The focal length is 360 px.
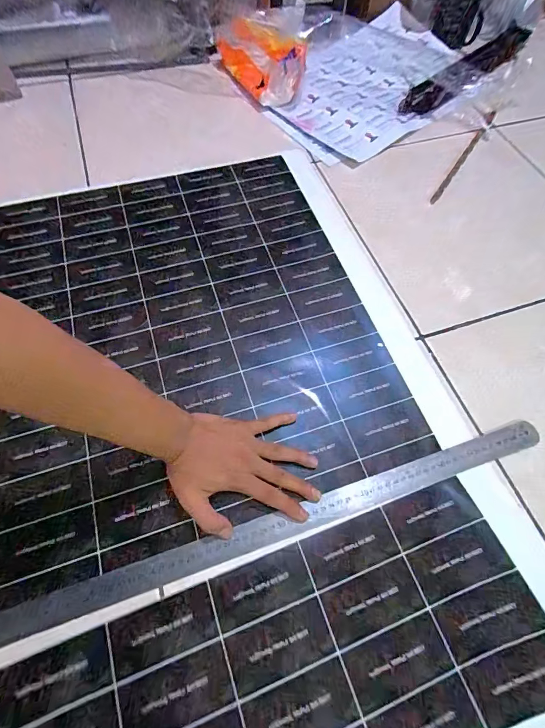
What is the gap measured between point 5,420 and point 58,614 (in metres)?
0.222

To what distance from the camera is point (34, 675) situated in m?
0.327

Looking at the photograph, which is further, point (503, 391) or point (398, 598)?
point (503, 391)

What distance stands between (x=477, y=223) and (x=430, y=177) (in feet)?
0.409

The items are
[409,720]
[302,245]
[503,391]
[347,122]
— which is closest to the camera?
[409,720]

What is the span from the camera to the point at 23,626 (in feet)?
1.129

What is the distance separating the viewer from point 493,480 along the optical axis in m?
0.422

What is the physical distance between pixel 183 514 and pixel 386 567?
0.723 ft

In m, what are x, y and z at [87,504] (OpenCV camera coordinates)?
(-0.200, 0.152, 0.395)

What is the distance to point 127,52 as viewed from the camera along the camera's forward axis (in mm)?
805

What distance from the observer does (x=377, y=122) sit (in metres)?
0.720

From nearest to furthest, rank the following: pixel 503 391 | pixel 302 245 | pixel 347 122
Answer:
pixel 503 391
pixel 302 245
pixel 347 122

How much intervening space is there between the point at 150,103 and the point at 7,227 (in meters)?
0.459

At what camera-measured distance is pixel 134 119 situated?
844mm

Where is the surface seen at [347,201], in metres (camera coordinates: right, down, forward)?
(0.132, -0.283, 0.637)

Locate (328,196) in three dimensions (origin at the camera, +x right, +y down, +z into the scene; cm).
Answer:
(9.9, -29.6, 64.5)

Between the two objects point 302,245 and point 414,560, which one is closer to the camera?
point 414,560

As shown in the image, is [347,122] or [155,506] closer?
[155,506]

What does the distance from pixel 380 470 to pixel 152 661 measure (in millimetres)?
293

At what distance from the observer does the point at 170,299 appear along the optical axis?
52.1 centimetres

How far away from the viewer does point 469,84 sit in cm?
73.5

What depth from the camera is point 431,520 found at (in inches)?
15.74

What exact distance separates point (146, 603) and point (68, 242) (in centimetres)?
51.2
